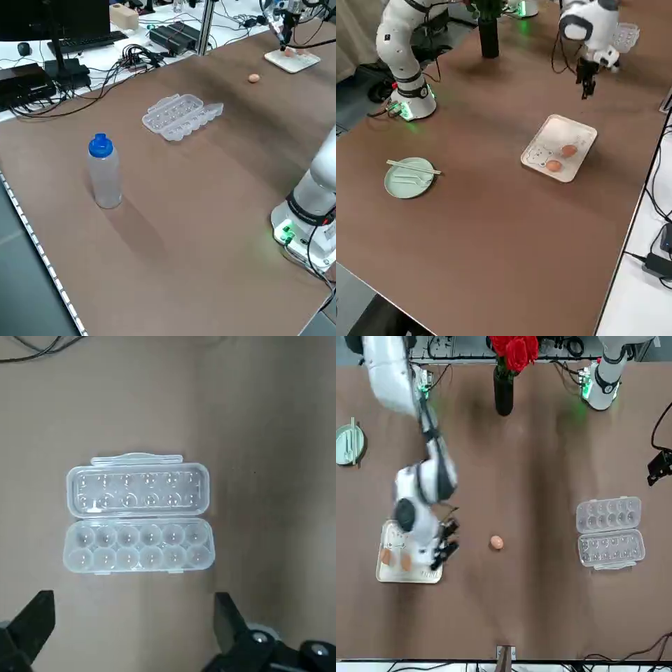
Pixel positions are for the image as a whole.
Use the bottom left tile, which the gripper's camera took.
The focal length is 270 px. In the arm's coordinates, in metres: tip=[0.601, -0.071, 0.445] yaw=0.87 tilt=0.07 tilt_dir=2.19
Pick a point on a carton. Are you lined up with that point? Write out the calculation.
Carton: at (138, 516)
Spot straight below the gripper: (146, 519)
Offset right in the picture ≈ -0.016 m
Offset up in the picture ≈ 0.007 m
Picture right, in the arm's axes = (cos(yaw), sin(yaw)) = (cos(0.87), sin(0.87)) = (0.645, 0.764)
Picture up, in the arm's axes = (-sin(yaw), cos(yaw)) = (-0.764, 0.645)
Move = offset right · picture right + offset up · picture up = -0.016 · (0.645, 0.764) + 0.007 · (-0.764, 0.645) = (-0.016, -0.008) m
Target = tip + move = (0.601, -0.071) + (-0.016, -0.008) = (0.585, -0.079) m
Length of the move = √((-0.016)² + (-0.008)²) = 0.018 m
Lined up (within 0.02 m)? 0.018 < 0.02, so yes
